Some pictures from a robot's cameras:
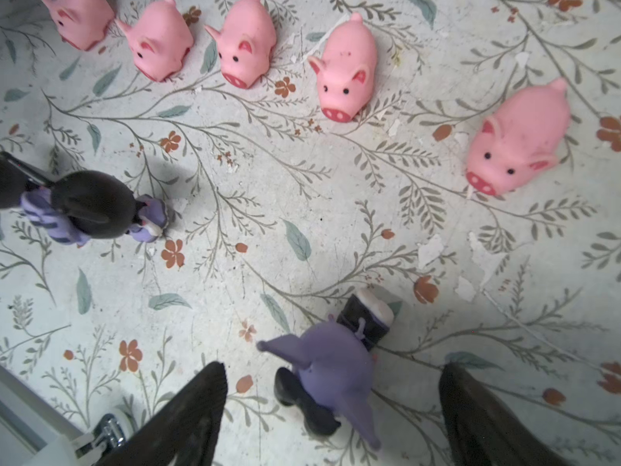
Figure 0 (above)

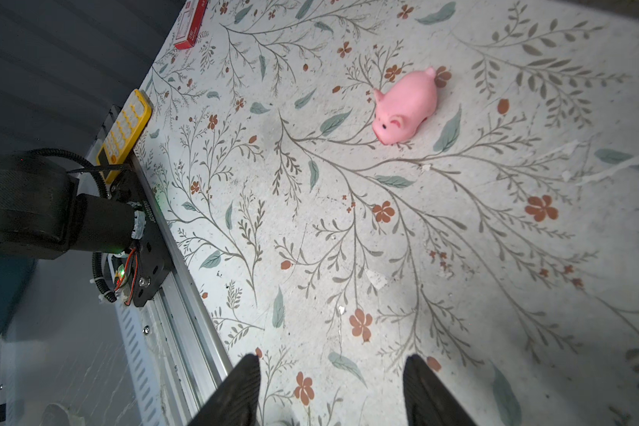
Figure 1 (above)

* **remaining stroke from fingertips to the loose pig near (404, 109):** 11.4 cm
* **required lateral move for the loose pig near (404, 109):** right
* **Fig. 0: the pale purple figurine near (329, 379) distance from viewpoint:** 9.9 cm
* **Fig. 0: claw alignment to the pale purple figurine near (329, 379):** 0.0 cm left and 0.5 cm down
